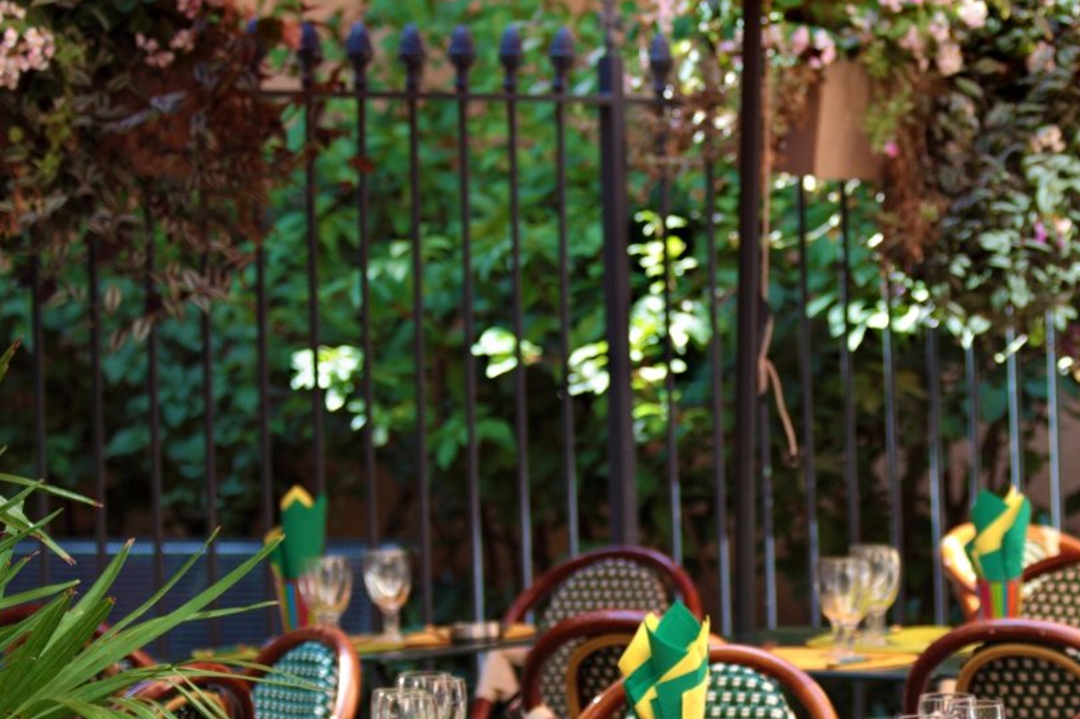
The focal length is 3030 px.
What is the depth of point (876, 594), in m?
6.592
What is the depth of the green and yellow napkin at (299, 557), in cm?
675.8
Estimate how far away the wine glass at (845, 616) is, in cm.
652.3
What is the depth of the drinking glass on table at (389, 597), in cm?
683.2
